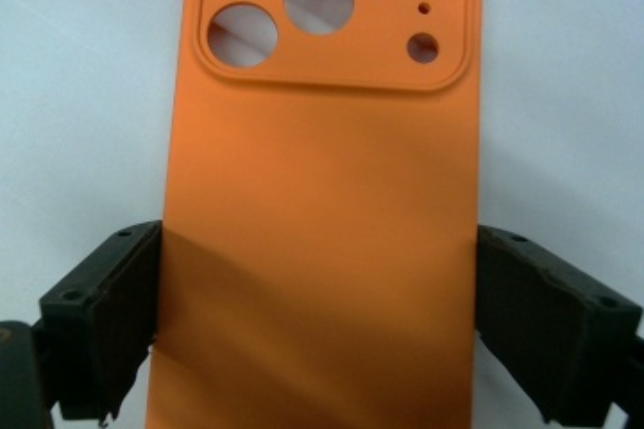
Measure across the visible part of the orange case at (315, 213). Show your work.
Physical span: about 6.5 cm
Endpoints: (165, 211), (474, 217)
Span in pixels = sqrt((474 - 165)^2 + (217 - 211)^2) = 309 px
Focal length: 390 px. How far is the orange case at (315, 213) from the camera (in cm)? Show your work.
Distance from the camera = focal length * physical span / span in pixels = 390 * 6.5 / 309 = 8.2 cm
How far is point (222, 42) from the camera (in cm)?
8.9
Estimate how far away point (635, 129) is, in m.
0.099
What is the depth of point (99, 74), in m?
0.107
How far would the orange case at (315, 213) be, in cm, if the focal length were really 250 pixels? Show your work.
Distance from the camera = focal length * physical span / span in pixels = 250 * 6.5 / 309 = 5.3 cm
